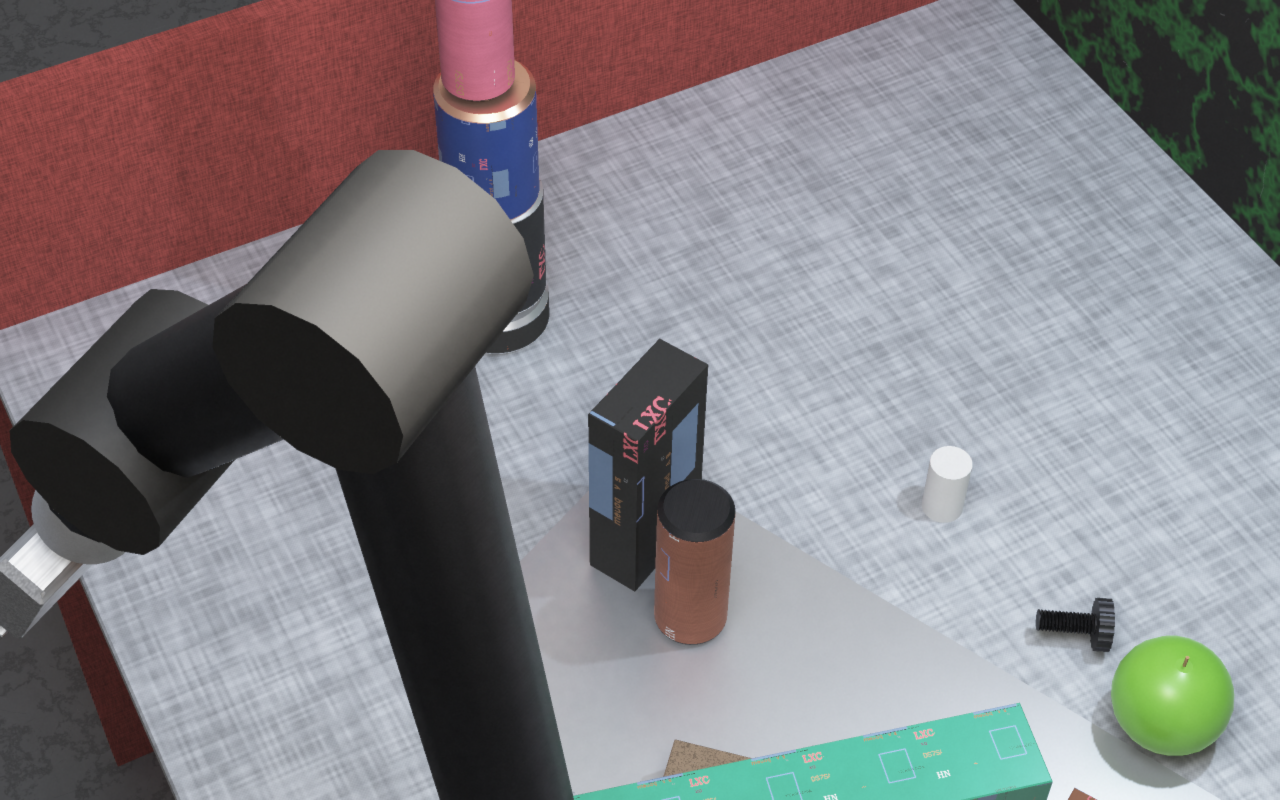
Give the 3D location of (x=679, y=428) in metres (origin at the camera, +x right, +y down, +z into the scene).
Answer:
(0.027, 0.020, 1.425)

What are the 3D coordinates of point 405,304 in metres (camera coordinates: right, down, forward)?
(-0.076, -0.031, 0.664)

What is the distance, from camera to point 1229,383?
5.389ft

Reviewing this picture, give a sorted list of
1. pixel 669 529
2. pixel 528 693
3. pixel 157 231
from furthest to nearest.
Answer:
pixel 157 231, pixel 669 529, pixel 528 693

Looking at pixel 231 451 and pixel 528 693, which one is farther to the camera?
pixel 528 693

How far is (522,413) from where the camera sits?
1.614 meters

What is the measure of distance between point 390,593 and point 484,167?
2.480 ft

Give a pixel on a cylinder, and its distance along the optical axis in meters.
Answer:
(946, 484), 1.514 meters

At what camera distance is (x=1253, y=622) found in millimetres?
1496

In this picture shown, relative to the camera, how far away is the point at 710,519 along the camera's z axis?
1383 millimetres

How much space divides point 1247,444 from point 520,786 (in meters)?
0.910

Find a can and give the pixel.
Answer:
(493, 141)

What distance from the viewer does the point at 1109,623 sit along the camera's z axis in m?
1.451

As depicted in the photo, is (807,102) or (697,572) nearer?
(697,572)

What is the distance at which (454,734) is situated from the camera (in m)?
0.837

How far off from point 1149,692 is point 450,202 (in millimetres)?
843

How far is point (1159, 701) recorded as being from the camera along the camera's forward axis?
54.12 inches

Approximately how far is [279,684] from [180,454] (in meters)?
0.681

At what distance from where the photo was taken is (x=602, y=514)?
1460mm
